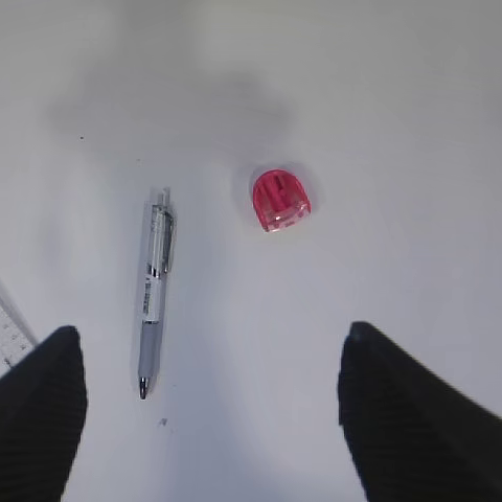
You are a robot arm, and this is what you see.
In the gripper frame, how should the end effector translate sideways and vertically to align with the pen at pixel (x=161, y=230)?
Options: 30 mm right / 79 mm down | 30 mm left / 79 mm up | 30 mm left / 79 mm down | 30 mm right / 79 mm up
30 mm left / 79 mm down
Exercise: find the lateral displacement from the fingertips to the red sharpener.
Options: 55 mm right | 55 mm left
55 mm right
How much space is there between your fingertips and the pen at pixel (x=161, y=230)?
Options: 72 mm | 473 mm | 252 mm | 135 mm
252 mm
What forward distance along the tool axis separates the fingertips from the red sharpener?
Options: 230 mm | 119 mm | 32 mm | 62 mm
230 mm
